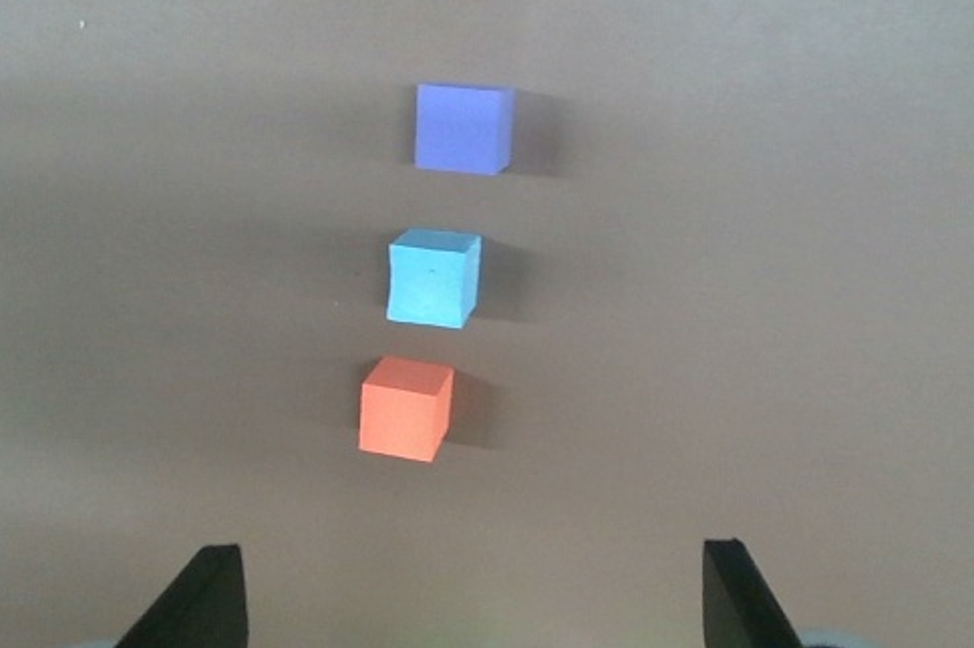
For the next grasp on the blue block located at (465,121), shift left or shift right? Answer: Hmm, left.
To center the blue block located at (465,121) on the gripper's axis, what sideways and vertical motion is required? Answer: It's 1.1in left and 4.7in up.
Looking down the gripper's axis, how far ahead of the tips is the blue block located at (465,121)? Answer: Close to 16.1in.
